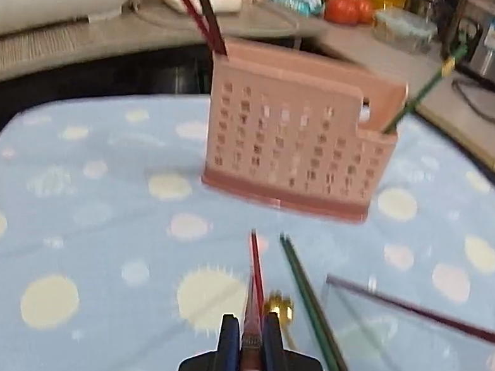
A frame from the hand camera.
- To reach the pink utensil holder seen at (293, 139), does the green chopstick seen at (447, 68) need to go left or right, judging by the image?
- left
- Compared with the gold spoon seen at (275, 299), is the green chopstick seen at (447, 68) further right or left in the photo?
- right
- is the green chopstick seen at (447, 68) down or up from the pink utensil holder seen at (293, 139) in the frame
- up
- Down or up in the picture: which way must the pink utensil holder seen at (293, 139) go to end up at the gold spoon seen at (275, 299)?
- down
- Looking at this image, is the pink utensil holder seen at (293, 139) too wide for a gripper whose fingers open to 36 cm? True or false?
- false
